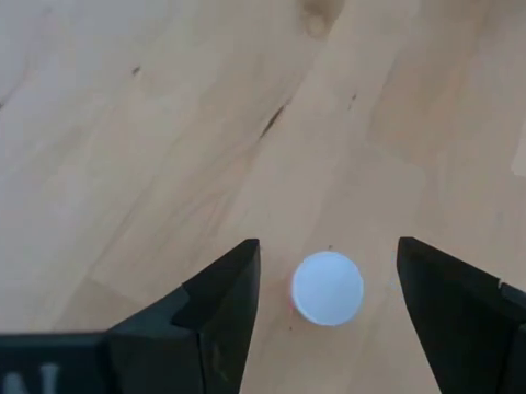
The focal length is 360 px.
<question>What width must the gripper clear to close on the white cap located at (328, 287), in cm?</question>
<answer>2.7 cm</answer>
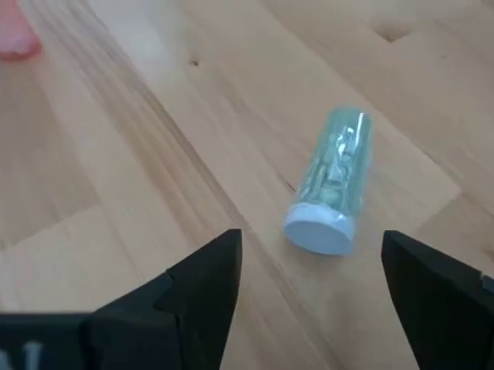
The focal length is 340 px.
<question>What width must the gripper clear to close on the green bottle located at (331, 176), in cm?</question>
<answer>2.4 cm</answer>
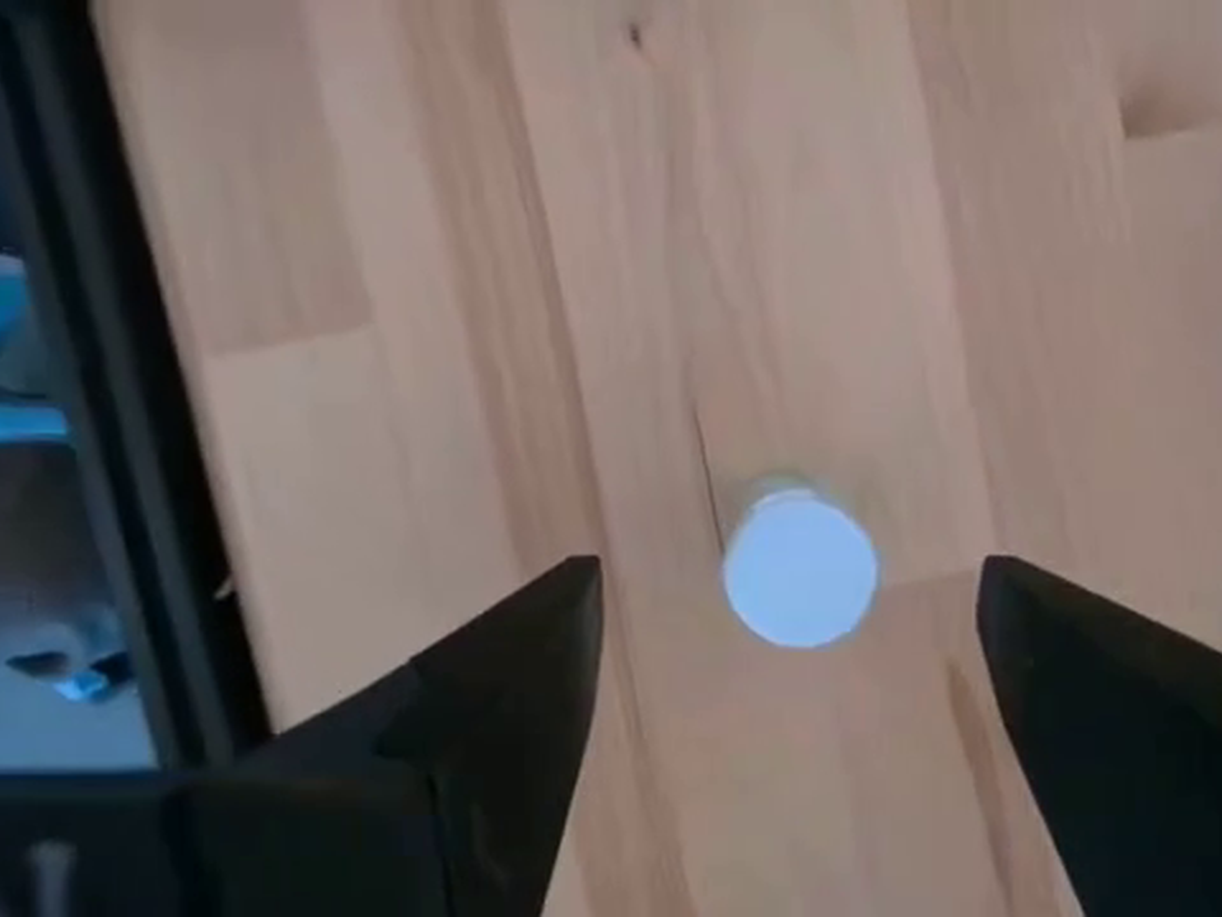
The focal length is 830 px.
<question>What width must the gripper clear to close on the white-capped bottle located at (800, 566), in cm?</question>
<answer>2.7 cm</answer>
